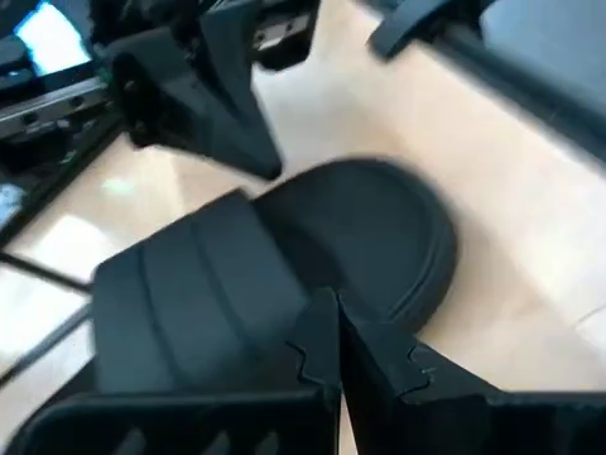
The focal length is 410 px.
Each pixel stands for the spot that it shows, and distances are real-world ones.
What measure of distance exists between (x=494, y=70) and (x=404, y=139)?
0.05 metres

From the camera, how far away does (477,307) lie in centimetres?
15.2

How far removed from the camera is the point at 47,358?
30.8cm

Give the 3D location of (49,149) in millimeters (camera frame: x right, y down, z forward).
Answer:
(-118, -36, 188)

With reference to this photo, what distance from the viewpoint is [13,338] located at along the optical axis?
0.36 metres

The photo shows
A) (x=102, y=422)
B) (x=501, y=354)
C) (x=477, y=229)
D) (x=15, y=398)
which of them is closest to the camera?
(x=102, y=422)

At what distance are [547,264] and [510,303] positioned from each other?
0.062ft

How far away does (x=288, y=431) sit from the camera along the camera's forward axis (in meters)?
0.04

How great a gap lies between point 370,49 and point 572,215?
16.8 cm

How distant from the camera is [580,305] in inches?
5.28

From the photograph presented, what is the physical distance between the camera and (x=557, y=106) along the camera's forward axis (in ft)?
0.57

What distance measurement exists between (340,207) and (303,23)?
121mm

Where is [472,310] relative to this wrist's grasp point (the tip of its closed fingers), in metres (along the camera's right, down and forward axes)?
(0.054, 0.011, 0.043)

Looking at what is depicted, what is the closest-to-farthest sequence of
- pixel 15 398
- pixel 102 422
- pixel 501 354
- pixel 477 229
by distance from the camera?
pixel 102 422
pixel 501 354
pixel 477 229
pixel 15 398

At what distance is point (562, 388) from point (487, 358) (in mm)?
23

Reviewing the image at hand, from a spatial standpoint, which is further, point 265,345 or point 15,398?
point 15,398

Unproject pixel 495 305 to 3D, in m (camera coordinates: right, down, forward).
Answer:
(0.070, 0.028, 0.149)

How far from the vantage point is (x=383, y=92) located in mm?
238

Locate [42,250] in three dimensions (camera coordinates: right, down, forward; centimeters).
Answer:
(-26.7, 2.4, 41.3)

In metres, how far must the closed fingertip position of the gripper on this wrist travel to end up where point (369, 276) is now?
0.06

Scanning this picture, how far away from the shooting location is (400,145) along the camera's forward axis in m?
0.21

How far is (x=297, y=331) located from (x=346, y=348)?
1.3 cm

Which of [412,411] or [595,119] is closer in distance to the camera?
[412,411]

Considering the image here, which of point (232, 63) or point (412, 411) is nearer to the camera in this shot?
point (412, 411)

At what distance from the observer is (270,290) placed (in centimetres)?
16.2

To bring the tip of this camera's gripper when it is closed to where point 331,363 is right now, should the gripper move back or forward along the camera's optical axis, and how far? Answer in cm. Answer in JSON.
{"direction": "back", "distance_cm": 4.4}

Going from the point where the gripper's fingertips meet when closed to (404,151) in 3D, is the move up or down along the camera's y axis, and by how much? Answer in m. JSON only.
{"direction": "up", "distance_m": 0.059}
